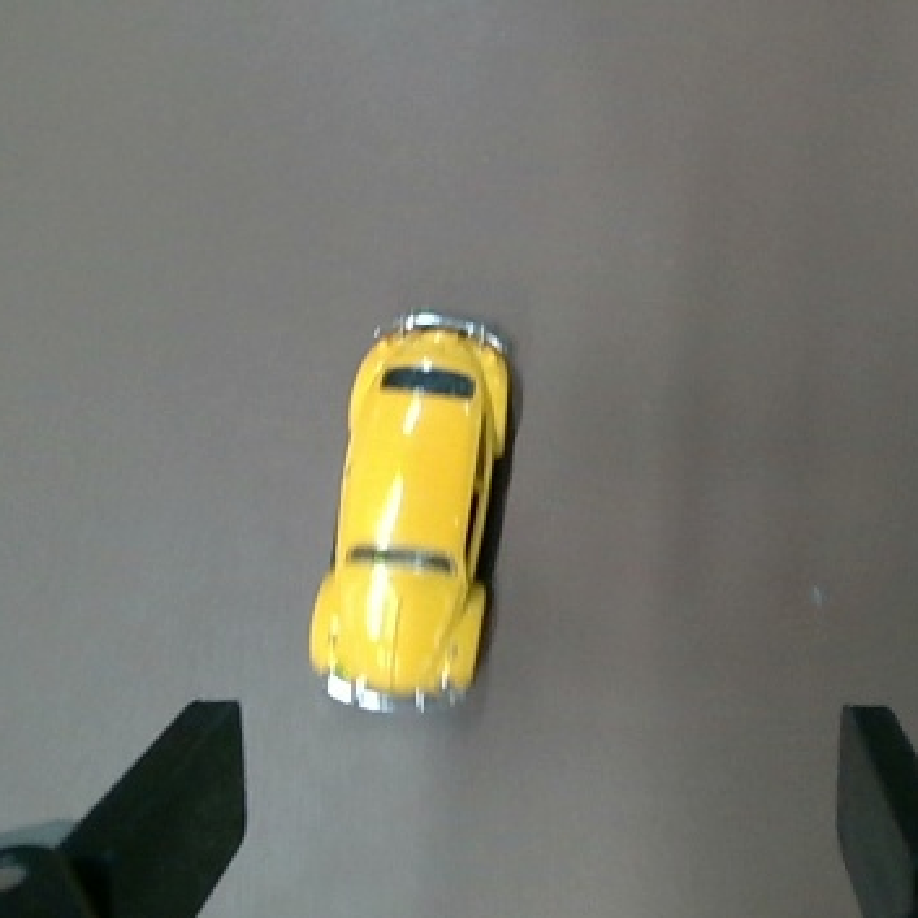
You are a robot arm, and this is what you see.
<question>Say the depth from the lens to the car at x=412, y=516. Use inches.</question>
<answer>11.1 in</answer>
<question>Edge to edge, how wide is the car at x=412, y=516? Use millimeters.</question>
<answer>44 mm</answer>
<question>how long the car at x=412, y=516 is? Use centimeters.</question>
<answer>11.7 cm</answer>
